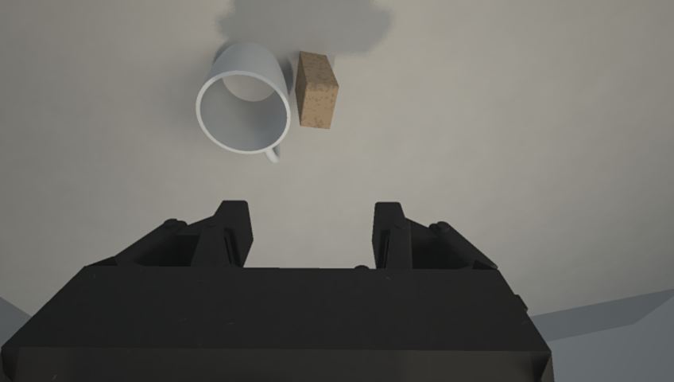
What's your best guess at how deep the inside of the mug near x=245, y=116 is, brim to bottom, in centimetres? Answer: 9.8 cm.
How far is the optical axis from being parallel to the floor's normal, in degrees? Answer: 43 degrees.
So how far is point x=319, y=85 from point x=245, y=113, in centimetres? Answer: 11.2 cm.
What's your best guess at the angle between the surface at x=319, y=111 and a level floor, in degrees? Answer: 0 degrees.
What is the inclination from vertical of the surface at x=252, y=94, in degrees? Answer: 90 degrees.
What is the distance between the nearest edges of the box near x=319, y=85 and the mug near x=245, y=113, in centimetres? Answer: 1.1 cm.
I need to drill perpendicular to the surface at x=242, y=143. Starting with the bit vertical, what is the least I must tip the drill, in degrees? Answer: 90 degrees.
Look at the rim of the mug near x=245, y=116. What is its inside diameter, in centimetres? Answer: 7.4 cm.
